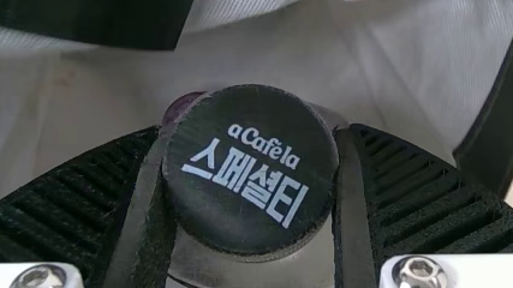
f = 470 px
- the black cap at (250, 160) measured width (centimeters): 3.5
- the black cap at (250, 160) depth value (centimeters): 9.8
